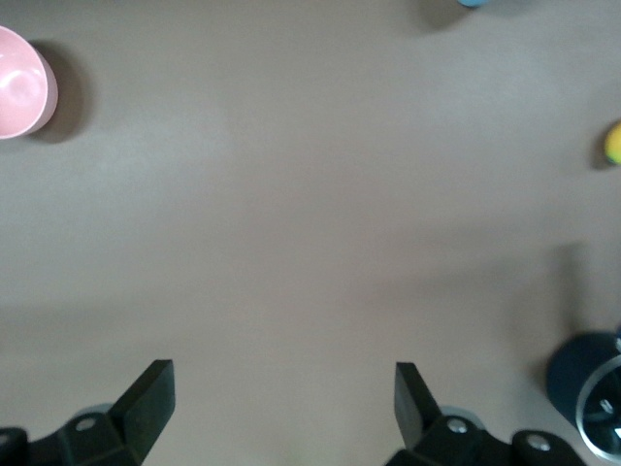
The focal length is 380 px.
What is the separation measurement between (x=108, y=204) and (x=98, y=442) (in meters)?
0.517

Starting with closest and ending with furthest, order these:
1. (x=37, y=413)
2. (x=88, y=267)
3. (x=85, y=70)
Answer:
(x=85, y=70)
(x=88, y=267)
(x=37, y=413)

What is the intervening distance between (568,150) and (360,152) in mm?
300

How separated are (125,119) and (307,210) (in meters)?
0.285

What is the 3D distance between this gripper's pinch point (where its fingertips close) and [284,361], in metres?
0.445

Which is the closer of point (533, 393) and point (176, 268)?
point (176, 268)

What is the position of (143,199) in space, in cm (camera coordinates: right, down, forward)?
(-24.6, -5.1, 54.2)

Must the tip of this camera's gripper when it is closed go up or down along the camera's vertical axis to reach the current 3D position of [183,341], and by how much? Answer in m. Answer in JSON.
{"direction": "down", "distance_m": 0.105}

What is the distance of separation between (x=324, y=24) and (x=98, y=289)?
1.655 feet

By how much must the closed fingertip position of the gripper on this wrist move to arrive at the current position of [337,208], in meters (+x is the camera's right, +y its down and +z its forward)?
(0.046, -0.098, 0.383)

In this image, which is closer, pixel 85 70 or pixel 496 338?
pixel 85 70

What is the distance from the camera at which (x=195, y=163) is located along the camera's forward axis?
1.753ft

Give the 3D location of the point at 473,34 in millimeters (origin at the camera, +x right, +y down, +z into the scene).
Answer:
(219, -274, 510)

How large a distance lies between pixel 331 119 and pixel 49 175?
413 millimetres

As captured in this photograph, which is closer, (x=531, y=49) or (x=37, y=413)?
(x=531, y=49)

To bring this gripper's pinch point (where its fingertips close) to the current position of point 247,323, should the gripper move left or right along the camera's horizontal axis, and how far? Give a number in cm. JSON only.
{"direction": "left", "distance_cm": 8.9}

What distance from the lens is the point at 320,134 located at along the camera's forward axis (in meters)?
0.530

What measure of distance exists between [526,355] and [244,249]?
0.472 m

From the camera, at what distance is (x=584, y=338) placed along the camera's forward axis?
56.8 cm

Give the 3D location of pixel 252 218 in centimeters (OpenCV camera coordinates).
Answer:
(-8.8, -2.3, 54.8)

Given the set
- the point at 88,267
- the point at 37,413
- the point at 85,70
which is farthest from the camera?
the point at 37,413

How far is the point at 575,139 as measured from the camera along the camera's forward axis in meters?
0.534

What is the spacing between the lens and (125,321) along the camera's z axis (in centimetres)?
57.2

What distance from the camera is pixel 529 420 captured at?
0.608 meters

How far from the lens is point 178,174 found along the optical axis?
1.761 feet

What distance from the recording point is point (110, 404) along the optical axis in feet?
1.952

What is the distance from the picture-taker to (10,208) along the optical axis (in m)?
0.542
